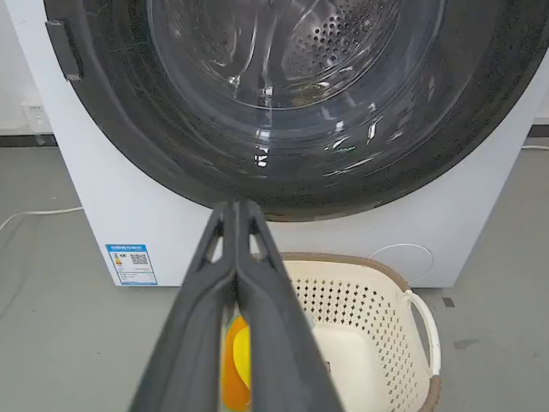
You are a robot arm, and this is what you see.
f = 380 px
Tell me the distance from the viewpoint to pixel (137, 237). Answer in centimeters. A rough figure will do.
59 cm

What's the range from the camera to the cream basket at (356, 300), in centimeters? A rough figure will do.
61 cm

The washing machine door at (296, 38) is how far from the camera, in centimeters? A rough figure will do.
43 cm

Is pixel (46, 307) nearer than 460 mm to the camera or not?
nope

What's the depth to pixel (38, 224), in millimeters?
854 mm

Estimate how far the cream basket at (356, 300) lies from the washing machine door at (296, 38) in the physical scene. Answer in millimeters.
400 mm

